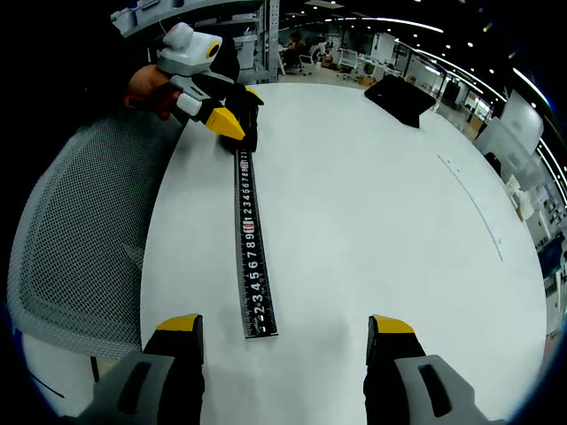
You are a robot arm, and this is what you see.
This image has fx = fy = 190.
**Question:** Along the viewing direction, how far away is the point at column 190, row 200, in inches? Round it. Say it as you would aloud.
**Answer:** Eight inches

**Question:** Along the viewing direction, how far away is the point at column 223, row 165, in inches? Round it. Say it as you would aloud.
**Answer:** Ten inches

**Question:** Along the viewing direction, how far away is the point at column 304, row 322, in inches? Round it. Say it as you would aloud.
**Answer:** Six inches

**Question:** Along the viewing direction, how far away is the point at column 132, row 158, in inches? Round it. Say it as you would aloud.
**Answer:** Eight inches

**Question:** Along the viewing direction, how far away is the point at column 145, row 142, in inches? Round it. Say it as you would aloud.
**Answer:** Ten inches

